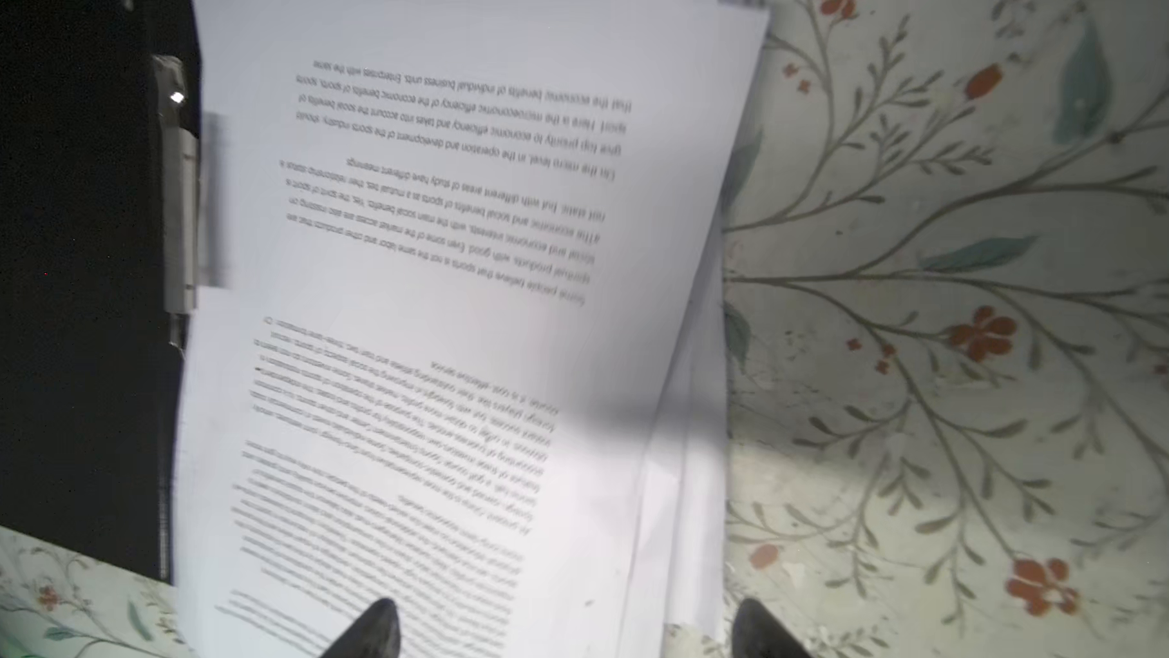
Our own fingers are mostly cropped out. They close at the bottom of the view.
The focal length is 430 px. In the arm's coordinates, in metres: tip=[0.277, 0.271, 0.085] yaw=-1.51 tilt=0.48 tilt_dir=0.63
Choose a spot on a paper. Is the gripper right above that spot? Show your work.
Paper: pixel (424, 385)
Spot straight below the gripper: (615, 509)
Error right in the image ≈ -0.079 m
Error up in the image ≈ 0.042 m
Image right, in the arm's axes = (cos(yaw), sin(yaw)) = (cos(-1.51), sin(-1.51)) = (0.061, -0.998)
Image up, in the arm's axes = (-sin(yaw), cos(yaw)) = (0.998, 0.061)
Move = error right × image right + error up × image up = -0.079 × (0.061, -0.998) + 0.042 × (0.998, 0.061) = (0.037, 0.081) m
Target = tip + move = (0.277, 0.271) + (0.037, 0.081) = (0.314, 0.352) m
Length of the move = √(0.037² + 0.081²) = 0.089 m
Lined up (within 0.02 m)? 0.089 ≥ 0.02, so no
